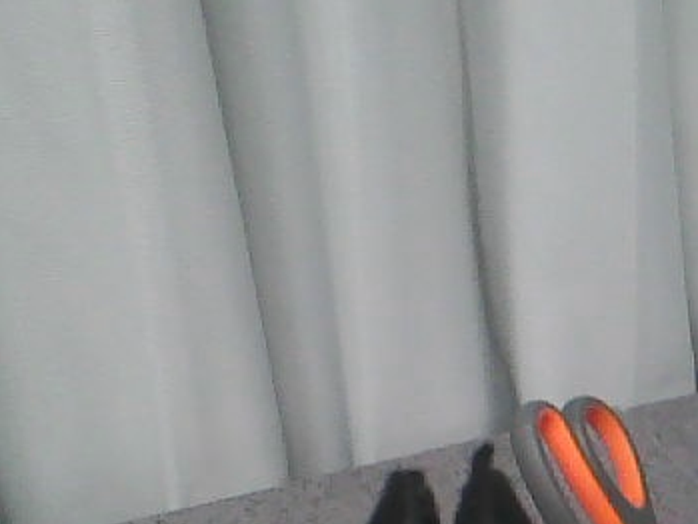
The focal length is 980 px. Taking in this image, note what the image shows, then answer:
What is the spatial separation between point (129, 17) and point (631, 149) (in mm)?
286

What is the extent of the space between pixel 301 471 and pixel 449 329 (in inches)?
5.14

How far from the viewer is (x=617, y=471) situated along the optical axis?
14.41 inches

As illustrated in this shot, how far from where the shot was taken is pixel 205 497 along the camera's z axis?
1.945 feet

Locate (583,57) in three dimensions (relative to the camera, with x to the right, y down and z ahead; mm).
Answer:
(131, -115, 542)

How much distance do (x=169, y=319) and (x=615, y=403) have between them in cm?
30.1

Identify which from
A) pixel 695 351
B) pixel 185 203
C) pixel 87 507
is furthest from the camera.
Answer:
pixel 695 351

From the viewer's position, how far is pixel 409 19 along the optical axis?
0.54 m

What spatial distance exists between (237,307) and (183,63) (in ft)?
0.45

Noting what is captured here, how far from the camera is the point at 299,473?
62.7 centimetres

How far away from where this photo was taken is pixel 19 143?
1.704 feet

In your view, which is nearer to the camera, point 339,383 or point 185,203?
point 185,203

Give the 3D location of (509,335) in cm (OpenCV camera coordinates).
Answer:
(10.2, 4.7, 62.5)

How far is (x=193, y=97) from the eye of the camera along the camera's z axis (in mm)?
493

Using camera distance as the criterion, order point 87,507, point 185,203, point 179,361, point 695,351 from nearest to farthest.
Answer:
point 185,203 → point 179,361 → point 87,507 → point 695,351

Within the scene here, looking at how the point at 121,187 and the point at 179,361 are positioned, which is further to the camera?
the point at 179,361

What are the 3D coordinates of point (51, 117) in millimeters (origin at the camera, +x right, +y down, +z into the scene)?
(-149, -73, 517)

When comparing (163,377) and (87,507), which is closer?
(163,377)

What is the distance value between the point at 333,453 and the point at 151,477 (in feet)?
0.36

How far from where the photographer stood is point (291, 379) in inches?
23.77

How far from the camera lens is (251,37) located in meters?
0.53

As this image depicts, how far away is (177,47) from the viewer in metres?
0.48

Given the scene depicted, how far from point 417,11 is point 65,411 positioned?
29.8 cm
